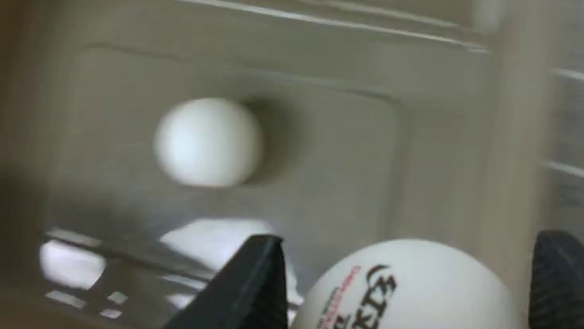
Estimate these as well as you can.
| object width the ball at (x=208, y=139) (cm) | 4 |
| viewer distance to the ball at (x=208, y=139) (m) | 0.29 |
